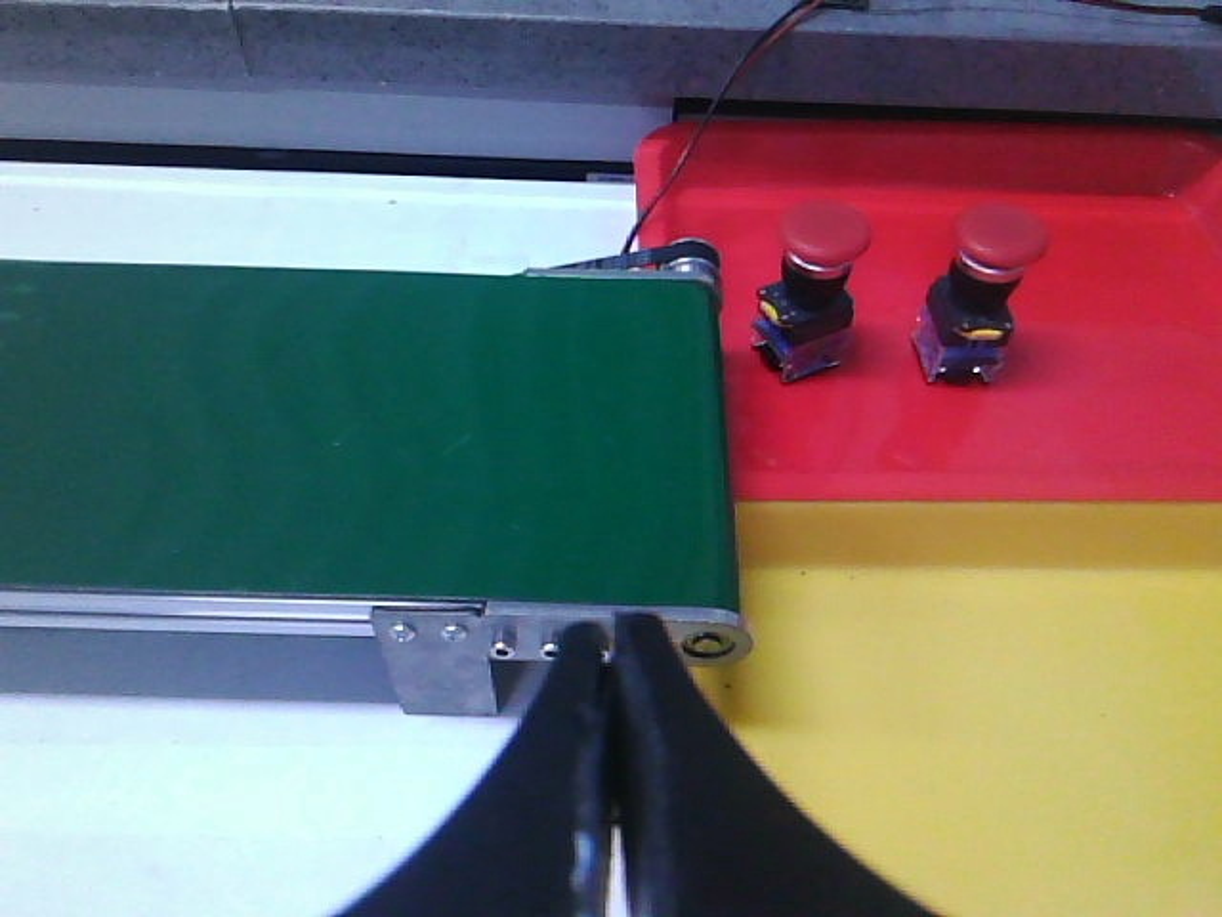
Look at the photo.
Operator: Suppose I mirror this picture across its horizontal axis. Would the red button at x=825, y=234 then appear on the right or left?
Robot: Right
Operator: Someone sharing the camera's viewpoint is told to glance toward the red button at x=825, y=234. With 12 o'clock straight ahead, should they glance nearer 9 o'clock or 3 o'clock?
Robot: 3 o'clock
